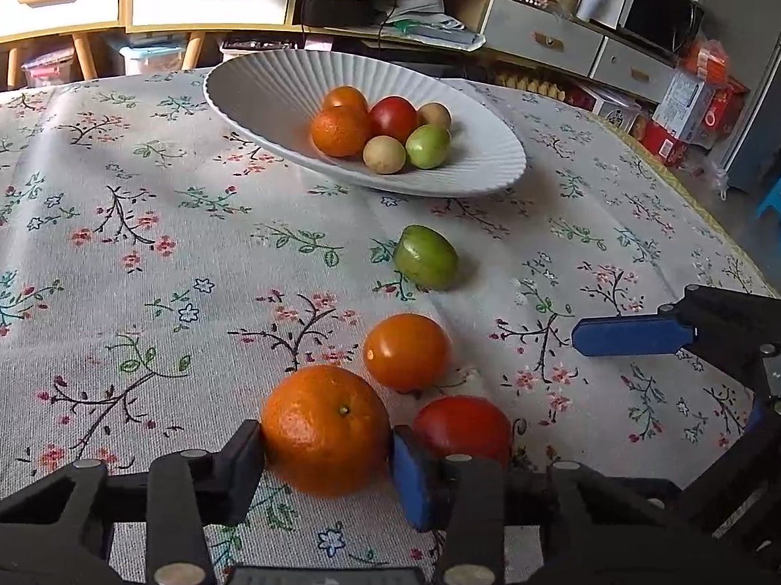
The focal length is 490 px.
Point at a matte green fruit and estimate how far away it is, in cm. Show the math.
Pixel: (426, 255)
Edge pixels: (397, 244), (458, 275)
Size in pixels = sqrt((458 - 397)^2 + (275 - 244)^2) = 68 px
Physical size ≈ 3.3 cm
Depth = focal length * physical size / size in pixels = 490 * 3.3 / 68 = 23.8 cm
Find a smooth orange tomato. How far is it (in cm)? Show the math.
Pixel: (404, 352)
Edge pixels: (363, 360), (451, 346)
Size in pixels = sqrt((451 - 363)^2 + (360 - 346)^2) = 89 px
Physical size ≈ 3.6 cm
Depth = focal length * physical size / size in pixels = 490 * 3.6 / 89 = 19.8 cm
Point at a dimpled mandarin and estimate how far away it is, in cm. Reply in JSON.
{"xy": [326, 430], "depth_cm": 14.0}
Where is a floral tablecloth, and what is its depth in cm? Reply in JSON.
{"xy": [10, 265], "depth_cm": 20.2}
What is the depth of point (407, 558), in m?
0.149
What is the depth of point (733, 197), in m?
1.545
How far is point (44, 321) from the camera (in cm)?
18.6
